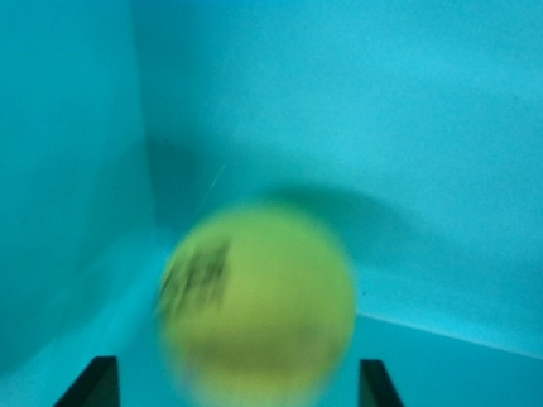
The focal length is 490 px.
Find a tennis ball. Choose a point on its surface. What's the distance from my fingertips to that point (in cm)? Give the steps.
Where the fingertips would meet: at (242, 377), depth ≈ 16.4 cm
Tennis ball: at (260, 311), depth ≈ 16.7 cm
Forward = object depth − fingertip depth = 16.7 − 16.4 = 0.3 cm
Right of the fingertips ≈ 0.6 cm
Down from the fingertips ≈ -2.1 cm
Total distance = √(forward² + right² + down²) = √(0.3² + 0.6² + (-2.1)²) = 2.2 cm
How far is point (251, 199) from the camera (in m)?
0.196
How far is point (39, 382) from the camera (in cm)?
16.5
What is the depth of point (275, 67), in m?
0.158
